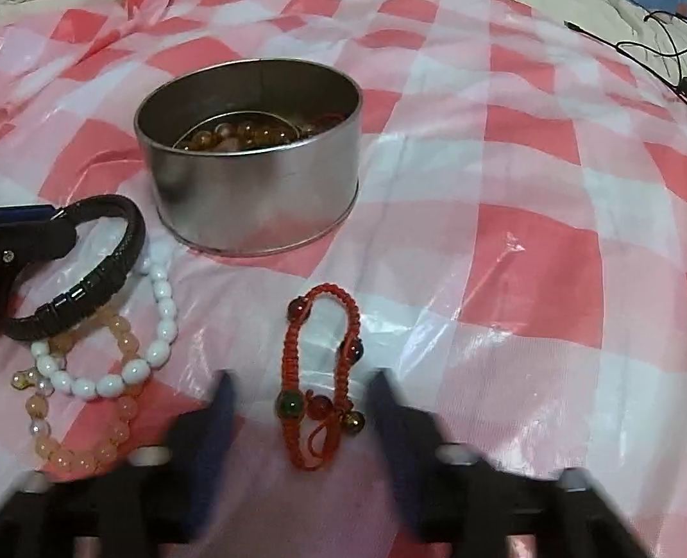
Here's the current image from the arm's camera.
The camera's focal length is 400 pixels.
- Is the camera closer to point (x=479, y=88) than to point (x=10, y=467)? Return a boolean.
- False
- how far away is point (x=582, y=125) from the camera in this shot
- About 20.4 cm
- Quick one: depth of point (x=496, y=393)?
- About 11.4 cm
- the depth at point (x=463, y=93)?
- About 23.1 cm
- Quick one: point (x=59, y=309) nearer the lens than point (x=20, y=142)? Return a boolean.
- True
